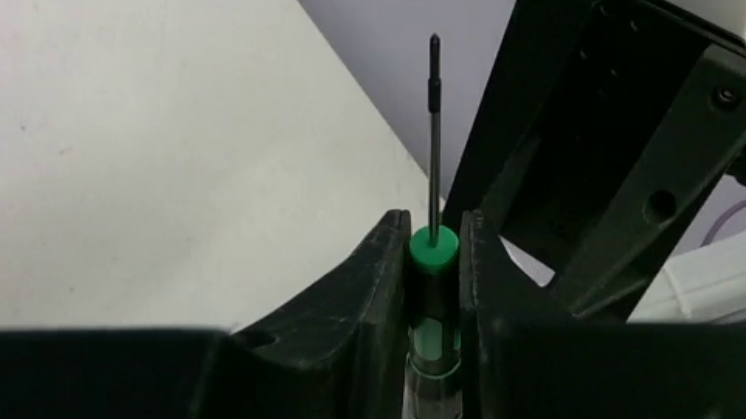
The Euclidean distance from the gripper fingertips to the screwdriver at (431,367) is 3cm.
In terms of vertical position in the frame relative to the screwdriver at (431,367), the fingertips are further up.
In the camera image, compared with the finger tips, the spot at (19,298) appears lower.
